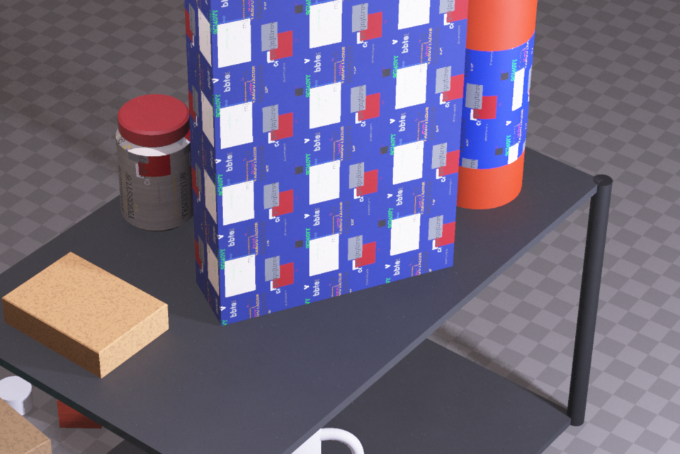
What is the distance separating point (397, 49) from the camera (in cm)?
136.6

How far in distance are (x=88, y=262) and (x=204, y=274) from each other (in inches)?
3.50

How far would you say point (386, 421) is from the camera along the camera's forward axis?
5.748ft

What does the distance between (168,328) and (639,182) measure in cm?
77.3

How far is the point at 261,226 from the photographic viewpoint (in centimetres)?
141.0

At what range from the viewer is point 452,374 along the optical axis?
1804mm

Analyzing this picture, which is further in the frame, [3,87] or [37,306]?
[3,87]

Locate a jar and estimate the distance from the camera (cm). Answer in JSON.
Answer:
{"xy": [154, 162], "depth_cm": 149.5}

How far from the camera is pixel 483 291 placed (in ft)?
6.284

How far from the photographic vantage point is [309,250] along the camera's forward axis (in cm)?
144.2

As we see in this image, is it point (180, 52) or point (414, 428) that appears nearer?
point (414, 428)

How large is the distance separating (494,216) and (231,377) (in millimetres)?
283

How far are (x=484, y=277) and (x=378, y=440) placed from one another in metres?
0.287

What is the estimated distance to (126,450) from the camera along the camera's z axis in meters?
1.719

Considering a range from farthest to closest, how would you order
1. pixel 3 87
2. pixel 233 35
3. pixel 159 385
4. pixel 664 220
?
pixel 3 87 → pixel 664 220 → pixel 159 385 → pixel 233 35

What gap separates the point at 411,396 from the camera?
1.780m

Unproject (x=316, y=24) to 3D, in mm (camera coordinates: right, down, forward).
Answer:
(-16, -138, 1326)

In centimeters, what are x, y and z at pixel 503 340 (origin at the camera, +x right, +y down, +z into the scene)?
(15.7, 10.9, 185.6)
